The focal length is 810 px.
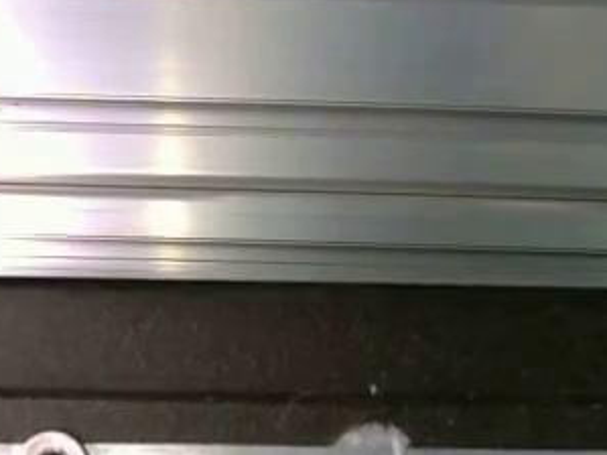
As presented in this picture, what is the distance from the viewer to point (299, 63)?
0.765 feet

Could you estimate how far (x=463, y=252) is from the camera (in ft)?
0.750

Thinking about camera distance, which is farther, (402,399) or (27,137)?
(27,137)

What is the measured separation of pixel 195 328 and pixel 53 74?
196 mm

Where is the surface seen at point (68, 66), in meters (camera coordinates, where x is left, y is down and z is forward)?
(0.065, -0.044, 0.237)

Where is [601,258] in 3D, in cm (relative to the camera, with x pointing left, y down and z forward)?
(-8.6, 0.9, 22.3)

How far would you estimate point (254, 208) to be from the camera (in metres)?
0.234

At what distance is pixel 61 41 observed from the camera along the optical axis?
237mm

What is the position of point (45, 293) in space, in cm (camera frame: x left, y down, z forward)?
(1.8, 0.5, 5.9)

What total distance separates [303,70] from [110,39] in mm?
54

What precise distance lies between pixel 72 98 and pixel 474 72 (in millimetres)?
113

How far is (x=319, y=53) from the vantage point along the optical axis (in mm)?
233

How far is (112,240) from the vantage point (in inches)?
9.33

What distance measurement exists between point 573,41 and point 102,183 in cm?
14.0

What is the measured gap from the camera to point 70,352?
5.8 centimetres

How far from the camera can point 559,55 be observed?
8.97 inches

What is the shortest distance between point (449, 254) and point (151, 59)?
0.100 metres

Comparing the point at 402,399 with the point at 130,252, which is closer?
the point at 402,399

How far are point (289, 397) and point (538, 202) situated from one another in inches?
7.22

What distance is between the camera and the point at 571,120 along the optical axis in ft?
0.746

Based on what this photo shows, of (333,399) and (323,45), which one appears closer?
(333,399)
